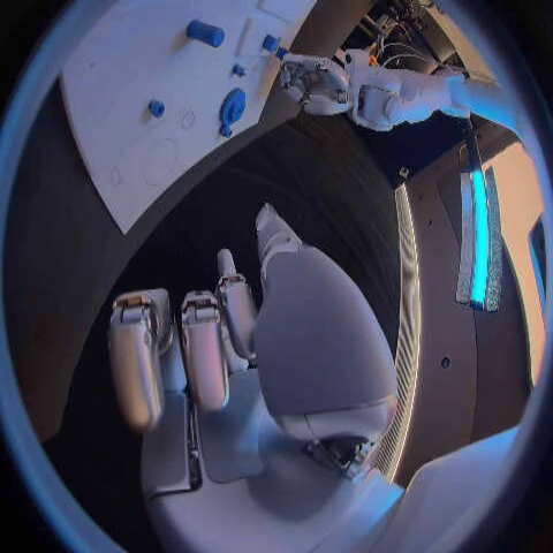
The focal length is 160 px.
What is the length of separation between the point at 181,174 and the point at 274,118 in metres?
0.414

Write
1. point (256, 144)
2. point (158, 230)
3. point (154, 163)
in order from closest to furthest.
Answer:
point (154, 163) < point (158, 230) < point (256, 144)

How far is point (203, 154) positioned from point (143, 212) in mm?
144

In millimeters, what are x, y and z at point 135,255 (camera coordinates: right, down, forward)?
(-266, -33, 231)

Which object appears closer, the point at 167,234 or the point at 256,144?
the point at 167,234

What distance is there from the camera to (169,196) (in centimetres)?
25.4

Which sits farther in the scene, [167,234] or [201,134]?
[167,234]

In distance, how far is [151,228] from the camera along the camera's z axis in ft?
0.804

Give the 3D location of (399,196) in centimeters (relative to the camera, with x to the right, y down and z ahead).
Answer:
(205.9, -104.4, 189.9)

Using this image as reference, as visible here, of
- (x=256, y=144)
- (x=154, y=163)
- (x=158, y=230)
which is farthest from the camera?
(x=256, y=144)

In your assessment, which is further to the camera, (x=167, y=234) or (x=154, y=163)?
(x=167, y=234)

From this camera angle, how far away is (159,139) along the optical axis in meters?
0.139

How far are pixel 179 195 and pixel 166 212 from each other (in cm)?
4.1

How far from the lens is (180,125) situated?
0.154 m

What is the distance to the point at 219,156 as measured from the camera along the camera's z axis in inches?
13.28

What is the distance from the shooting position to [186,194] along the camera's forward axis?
307 mm

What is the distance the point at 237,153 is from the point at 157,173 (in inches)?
12.25

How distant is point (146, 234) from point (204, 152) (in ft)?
0.561

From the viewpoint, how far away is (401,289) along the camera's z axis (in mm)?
1262

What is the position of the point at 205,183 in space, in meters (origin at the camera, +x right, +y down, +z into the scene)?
(-0.169, -0.188, 0.346)

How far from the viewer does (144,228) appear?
22.5 cm

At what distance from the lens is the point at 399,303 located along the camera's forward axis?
4.000ft

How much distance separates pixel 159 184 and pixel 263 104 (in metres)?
0.299
